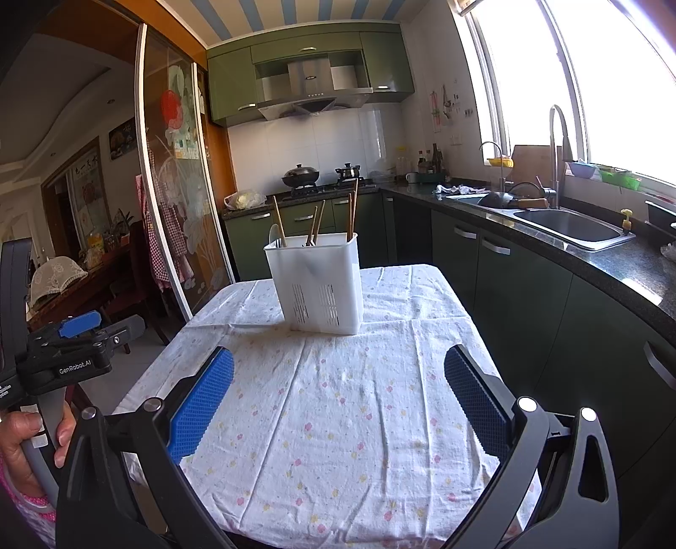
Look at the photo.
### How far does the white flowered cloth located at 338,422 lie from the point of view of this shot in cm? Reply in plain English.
Looking through the camera, the white flowered cloth located at 338,422 is about 27.1 cm away.

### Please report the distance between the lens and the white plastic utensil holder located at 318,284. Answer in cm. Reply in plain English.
Looking through the camera, the white plastic utensil holder located at 318,284 is about 39.9 cm away.

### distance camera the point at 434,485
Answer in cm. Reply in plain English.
The image puts the point at 434,485 at a depth of 17.4 cm.

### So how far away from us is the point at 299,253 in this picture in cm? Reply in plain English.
The depth of the point at 299,253 is 38.3 cm.

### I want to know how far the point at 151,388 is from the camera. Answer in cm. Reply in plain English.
The distance between the camera and the point at 151,388 comes out to 33.8 cm.

